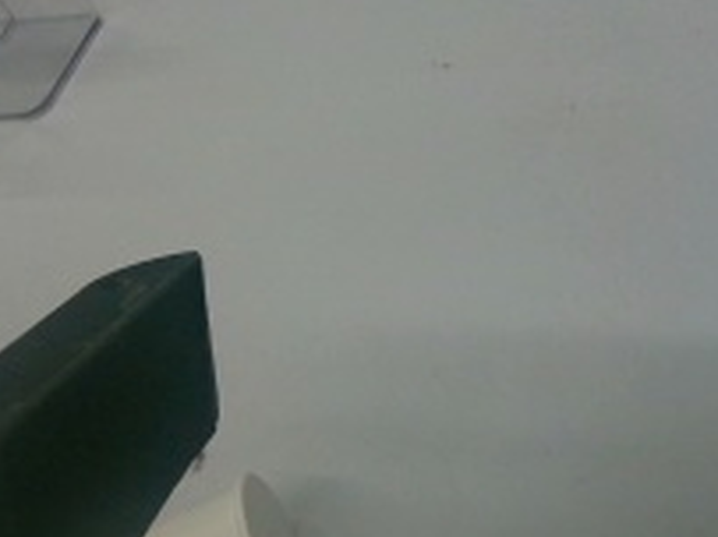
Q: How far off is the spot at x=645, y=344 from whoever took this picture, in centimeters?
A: Approximately 17.5 centimeters.
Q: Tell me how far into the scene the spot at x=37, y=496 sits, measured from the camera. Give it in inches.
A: Roughly 2.7 inches.
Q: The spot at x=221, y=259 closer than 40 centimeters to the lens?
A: Yes.
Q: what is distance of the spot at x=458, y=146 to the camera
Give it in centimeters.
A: Depth: 22.8 centimeters.
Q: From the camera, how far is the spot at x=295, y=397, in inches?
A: Approximately 7.7 inches.
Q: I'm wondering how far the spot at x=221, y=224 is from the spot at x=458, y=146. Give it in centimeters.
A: That's roughly 7.4 centimeters.
